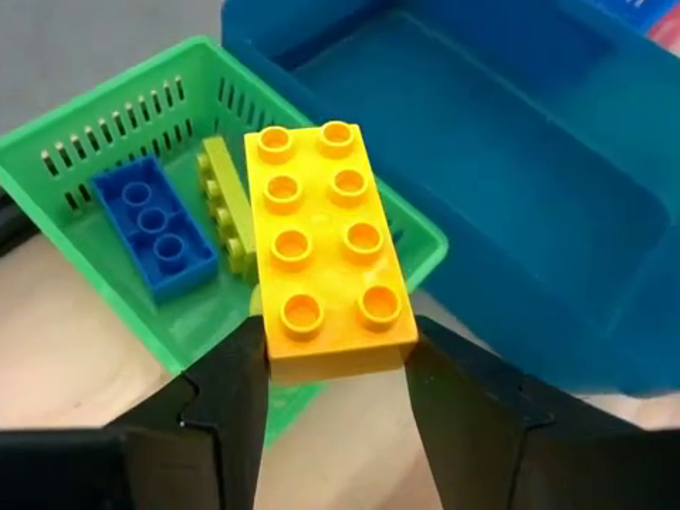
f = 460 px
Q1. To move the view from the yellow brick at (x=335, y=303) over to the blue brick at (x=165, y=242), should the camera pan right or left?
A1. left

Q2. If someone pokes the left side of the blue brick at (x=165, y=242) from the camera's perspective, does it slide closer or farther with respect to the yellow brick at (x=335, y=303)?
A2. closer

Q3. Suppose a depth sensor read the blue brick at (x=165, y=242) as exactly as far away as the yellow brick at (x=335, y=303), and the reading for the yellow brick at (x=335, y=303) was accurate. Was the reading for the blue brick at (x=165, y=242) too high or too low?
A3. too low

